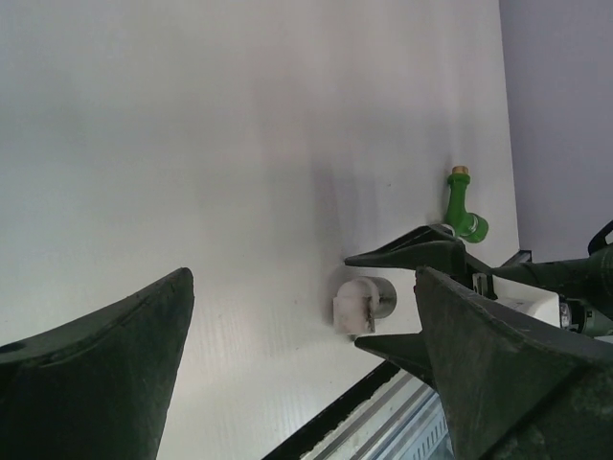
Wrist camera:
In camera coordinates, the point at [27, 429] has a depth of 6 centimetres.
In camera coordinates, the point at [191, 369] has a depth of 23 centimetres.
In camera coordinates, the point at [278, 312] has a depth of 28 centimetres.
